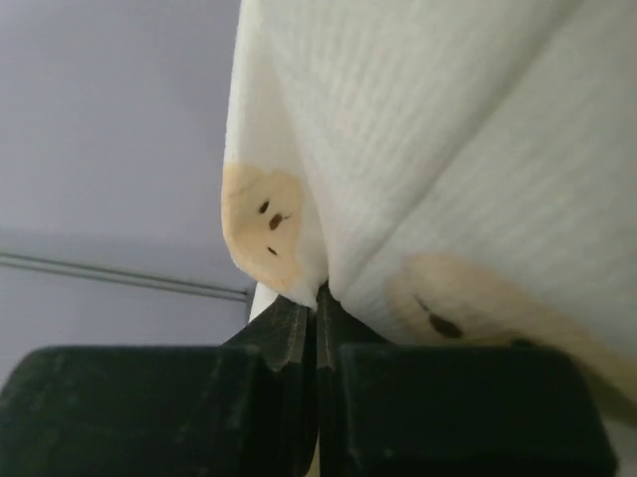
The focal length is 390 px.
Which is more close to camera, the spot at pixel (x=268, y=317) or the spot at pixel (x=167, y=119)?
the spot at pixel (x=268, y=317)
does the spot at pixel (x=192, y=145) sit closer to the lens than the spot at pixel (x=155, y=50) does
(Y/N)
N
Along the camera's viewing axis, how much farther is the spot at pixel (x=140, y=222) than the spot at pixel (x=163, y=109)? No need to be exact.
8 inches
Could you estimate how far the spot at pixel (x=174, y=223) is from the camera? No need to be exact.
28 inches
